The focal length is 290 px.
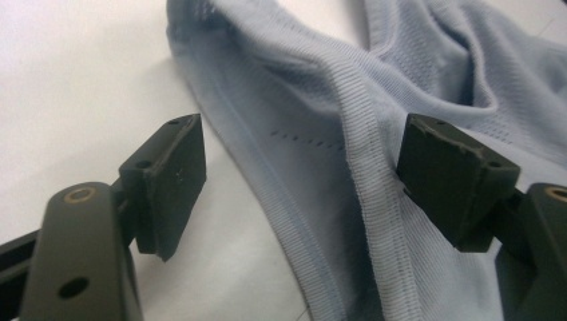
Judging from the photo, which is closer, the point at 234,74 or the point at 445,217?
the point at 445,217

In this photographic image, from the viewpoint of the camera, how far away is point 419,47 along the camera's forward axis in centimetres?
17.1

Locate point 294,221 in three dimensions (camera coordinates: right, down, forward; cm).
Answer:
(0.5, 2.7, 12.7)

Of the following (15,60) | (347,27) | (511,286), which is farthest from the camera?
(347,27)

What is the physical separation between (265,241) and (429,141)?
73 millimetres

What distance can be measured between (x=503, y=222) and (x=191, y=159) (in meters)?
0.088

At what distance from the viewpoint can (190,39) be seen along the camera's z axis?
131mm

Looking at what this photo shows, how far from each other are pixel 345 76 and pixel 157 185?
2.61 inches

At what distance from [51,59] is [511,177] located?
166mm

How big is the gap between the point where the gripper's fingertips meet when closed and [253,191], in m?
0.027

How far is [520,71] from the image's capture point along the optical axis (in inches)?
6.48

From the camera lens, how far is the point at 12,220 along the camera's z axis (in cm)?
9.5

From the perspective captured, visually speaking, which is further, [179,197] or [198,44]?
[198,44]

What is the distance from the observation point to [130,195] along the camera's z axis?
2.87 inches

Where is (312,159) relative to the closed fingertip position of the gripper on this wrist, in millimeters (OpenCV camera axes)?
(4, -8, 19)

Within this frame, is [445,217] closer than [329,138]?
Yes

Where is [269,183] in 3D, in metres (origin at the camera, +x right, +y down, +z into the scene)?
(-0.006, 0.010, 0.130)

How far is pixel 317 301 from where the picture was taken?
117 mm

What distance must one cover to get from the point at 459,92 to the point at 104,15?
19.8 centimetres

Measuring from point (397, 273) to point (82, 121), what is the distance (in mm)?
130

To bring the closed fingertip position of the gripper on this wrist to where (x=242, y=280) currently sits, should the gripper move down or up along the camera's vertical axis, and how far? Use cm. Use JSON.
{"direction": "down", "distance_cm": 3.9}

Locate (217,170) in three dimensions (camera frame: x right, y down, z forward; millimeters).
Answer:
(-29, 4, 125)

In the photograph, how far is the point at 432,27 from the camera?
0.562 ft

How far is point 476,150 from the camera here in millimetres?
76

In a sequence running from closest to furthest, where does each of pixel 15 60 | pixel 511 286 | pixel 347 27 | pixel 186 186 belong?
pixel 511 286 < pixel 186 186 < pixel 15 60 < pixel 347 27

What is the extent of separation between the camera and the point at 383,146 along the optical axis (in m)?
0.099

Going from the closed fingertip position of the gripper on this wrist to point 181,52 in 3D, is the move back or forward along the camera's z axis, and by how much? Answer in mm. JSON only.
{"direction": "forward", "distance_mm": 21}
